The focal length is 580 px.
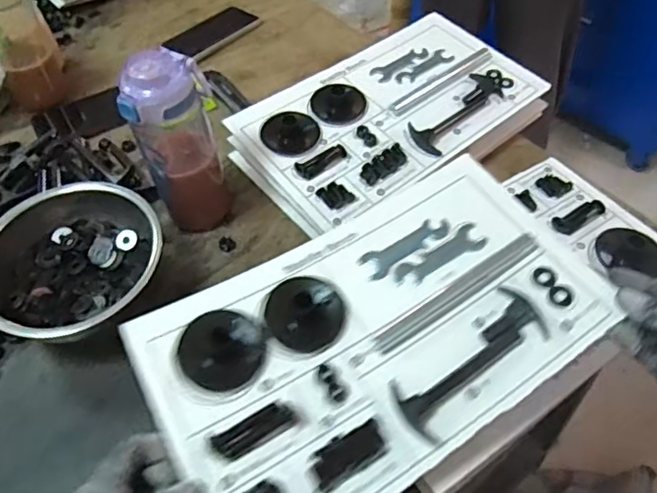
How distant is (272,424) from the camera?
464 millimetres

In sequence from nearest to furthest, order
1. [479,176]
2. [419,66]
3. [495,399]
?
1. [495,399]
2. [479,176]
3. [419,66]

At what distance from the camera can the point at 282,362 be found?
0.499 metres

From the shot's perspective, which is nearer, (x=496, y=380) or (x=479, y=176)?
(x=496, y=380)

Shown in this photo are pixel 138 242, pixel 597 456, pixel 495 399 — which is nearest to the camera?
pixel 495 399

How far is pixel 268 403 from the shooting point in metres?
0.479

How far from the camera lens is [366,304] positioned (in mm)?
527

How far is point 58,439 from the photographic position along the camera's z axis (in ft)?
1.869

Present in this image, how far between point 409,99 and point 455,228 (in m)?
0.250

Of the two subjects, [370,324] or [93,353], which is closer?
[370,324]

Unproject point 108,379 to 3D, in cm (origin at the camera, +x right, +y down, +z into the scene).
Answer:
(-21.2, 12.7, 59.8)

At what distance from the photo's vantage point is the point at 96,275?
646 millimetres

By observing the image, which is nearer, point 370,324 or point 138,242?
point 370,324

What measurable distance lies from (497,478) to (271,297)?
74.0 centimetres

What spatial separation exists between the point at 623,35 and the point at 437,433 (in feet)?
4.879

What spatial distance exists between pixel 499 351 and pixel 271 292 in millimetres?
203

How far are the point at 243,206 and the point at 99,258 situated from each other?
0.555 feet

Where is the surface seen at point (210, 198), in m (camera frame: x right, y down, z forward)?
(-0.133, -0.056, 0.668)

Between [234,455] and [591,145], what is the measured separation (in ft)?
5.404

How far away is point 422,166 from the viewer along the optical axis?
26.43 inches

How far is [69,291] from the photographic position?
0.632m

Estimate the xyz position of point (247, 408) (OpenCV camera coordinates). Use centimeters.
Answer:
(-6.1, 12.5, 47.5)

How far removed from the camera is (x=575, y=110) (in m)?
1.730
